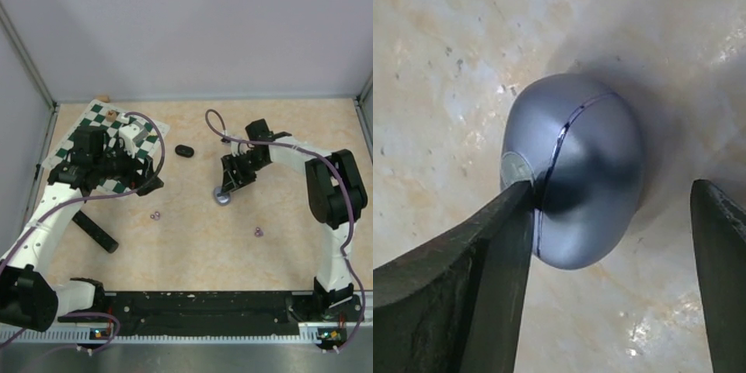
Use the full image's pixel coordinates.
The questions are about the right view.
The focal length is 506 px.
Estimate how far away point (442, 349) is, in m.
0.071
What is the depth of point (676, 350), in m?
0.182
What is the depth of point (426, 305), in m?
0.066
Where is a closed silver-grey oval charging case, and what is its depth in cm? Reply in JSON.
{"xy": [577, 169], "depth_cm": 14.2}
